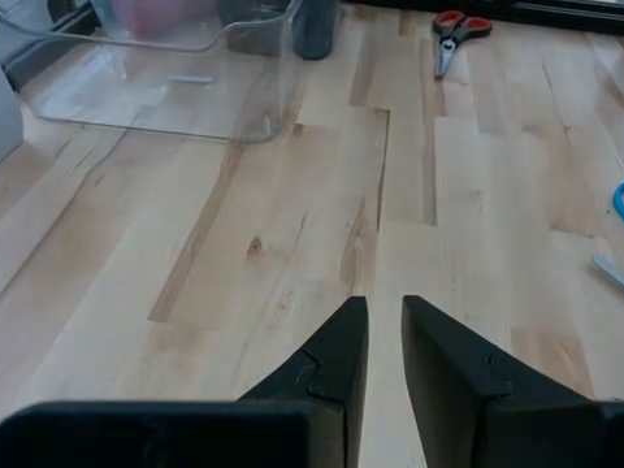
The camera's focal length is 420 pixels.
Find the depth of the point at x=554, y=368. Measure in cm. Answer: 23.3
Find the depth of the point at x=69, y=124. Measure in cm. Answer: 39.3
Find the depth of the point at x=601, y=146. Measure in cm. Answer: 38.1
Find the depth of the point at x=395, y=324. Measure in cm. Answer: 25.4
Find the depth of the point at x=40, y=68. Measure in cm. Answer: 45.4
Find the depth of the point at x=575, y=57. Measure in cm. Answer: 50.8
